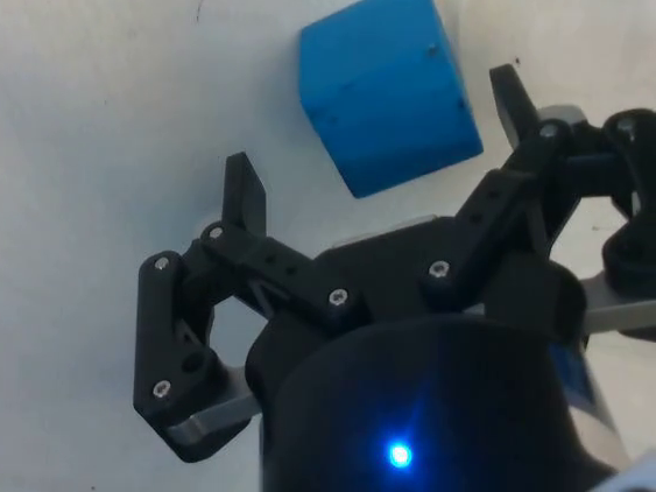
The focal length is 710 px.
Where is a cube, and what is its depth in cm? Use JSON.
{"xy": [388, 86], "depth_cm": 23.0}
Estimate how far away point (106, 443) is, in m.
0.480
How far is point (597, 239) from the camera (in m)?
0.344
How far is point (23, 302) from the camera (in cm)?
38.3
